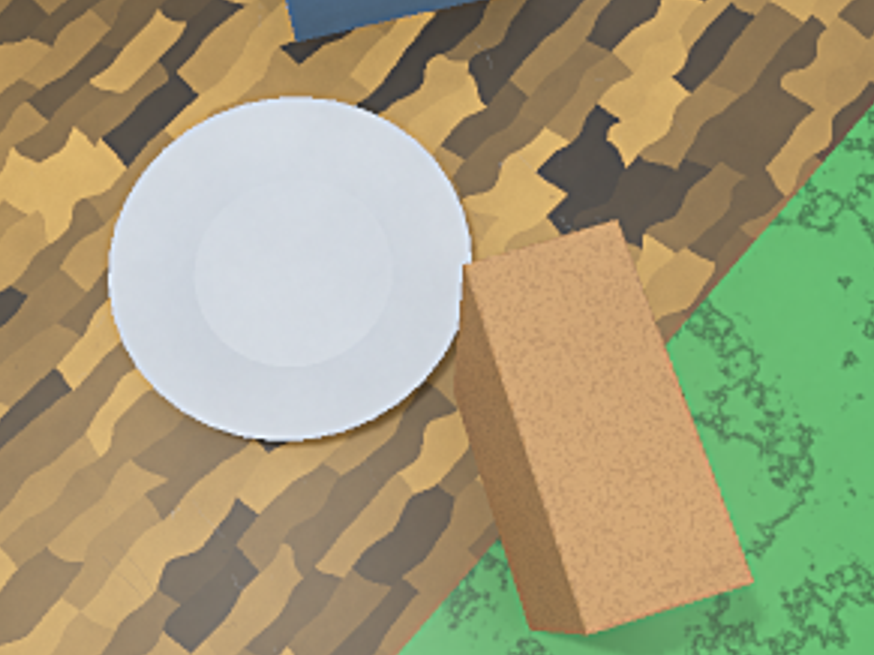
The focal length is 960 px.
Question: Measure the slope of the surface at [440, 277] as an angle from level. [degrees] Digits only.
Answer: 15

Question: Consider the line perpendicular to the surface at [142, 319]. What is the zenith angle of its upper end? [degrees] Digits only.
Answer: 15

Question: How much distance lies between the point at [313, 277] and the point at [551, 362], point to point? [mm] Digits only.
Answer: 188

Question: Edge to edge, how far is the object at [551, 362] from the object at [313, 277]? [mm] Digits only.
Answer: 10

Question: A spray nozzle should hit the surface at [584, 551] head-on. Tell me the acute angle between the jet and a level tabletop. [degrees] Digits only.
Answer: 90

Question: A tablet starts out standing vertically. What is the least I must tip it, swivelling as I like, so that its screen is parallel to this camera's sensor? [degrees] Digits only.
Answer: 73

